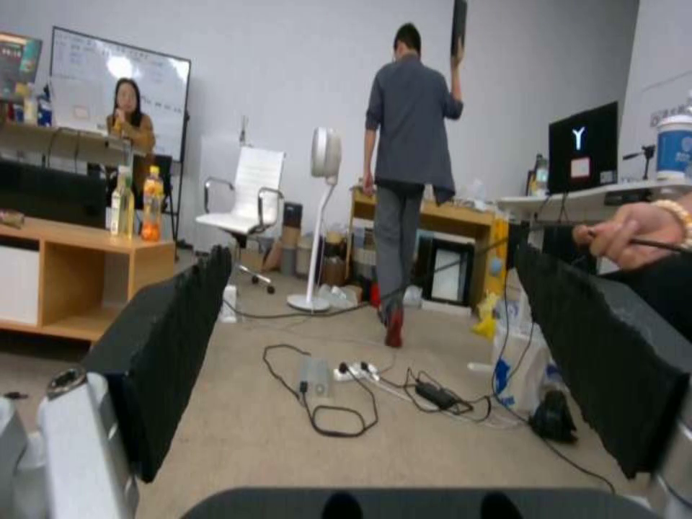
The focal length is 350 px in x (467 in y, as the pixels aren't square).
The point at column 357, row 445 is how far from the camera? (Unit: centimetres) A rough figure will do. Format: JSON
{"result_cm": 112}
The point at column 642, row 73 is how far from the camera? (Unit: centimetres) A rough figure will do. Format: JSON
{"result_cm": 314}
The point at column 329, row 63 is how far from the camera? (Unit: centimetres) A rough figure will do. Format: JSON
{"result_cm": 407}
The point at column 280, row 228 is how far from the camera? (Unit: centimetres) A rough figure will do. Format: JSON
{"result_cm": 376}
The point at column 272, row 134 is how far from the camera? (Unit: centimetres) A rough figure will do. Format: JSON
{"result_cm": 404}
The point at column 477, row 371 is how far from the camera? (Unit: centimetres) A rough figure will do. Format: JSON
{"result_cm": 190}
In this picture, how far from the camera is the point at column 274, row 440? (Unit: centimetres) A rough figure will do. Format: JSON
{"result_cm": 107}
